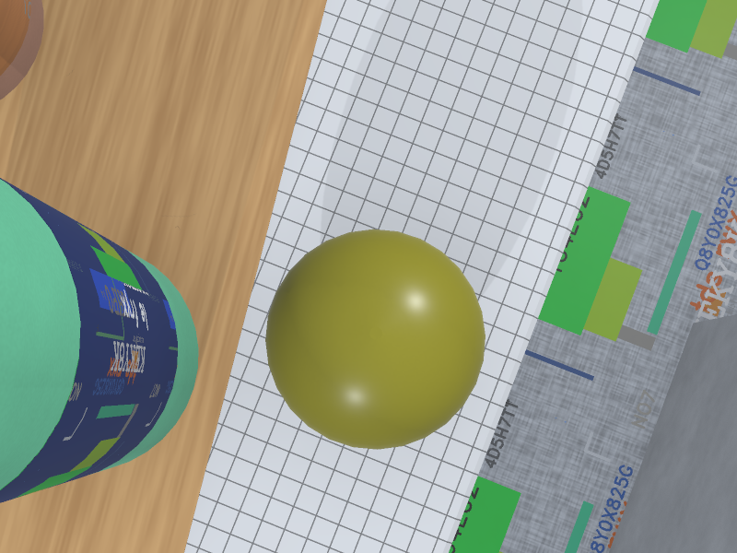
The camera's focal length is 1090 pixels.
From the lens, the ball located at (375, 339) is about 30 centimeters away.
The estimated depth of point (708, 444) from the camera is 104 centimeters.
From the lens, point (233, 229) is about 37 centimeters away.
